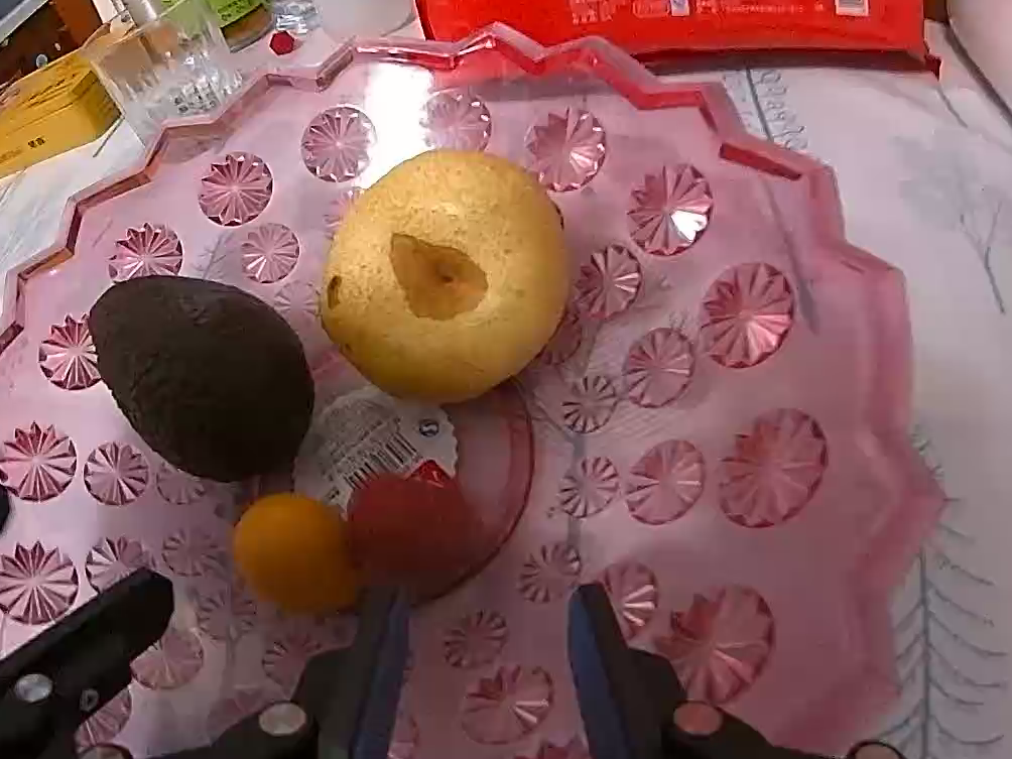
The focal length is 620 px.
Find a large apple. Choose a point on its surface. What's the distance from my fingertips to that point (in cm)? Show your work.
Where the fingertips would meet: at (491, 610), depth ~ 12.9 cm
Large apple: at (447, 263), depth ~ 15.2 cm
Ahead = object depth - fingertip depth = 15.2 - 12.9 = 2.3 cm
Right of the fingertips ~ -1.1 cm
Down from the fingertips ~ -8.2 cm
Distance = sqrt(ahead**2 + right**2 + down**2) = sqrt(2.3**2 + (-1.1)**2 + (-8.2)**2) = 8.6 cm
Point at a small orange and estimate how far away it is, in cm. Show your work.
Position in the image: (290, 540)
Edges: (277, 494), (307, 612)
Span in the image = sqrt((307 - 277)**2 + (612 - 494)**2) = 122 px
True span ~ 3.3 cm
Depth = focal length * true span / span in the image = 620 * 3.3 / 122 = 16.8 cm
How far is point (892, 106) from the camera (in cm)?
23.8
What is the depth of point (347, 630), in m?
0.17
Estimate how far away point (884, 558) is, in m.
0.09
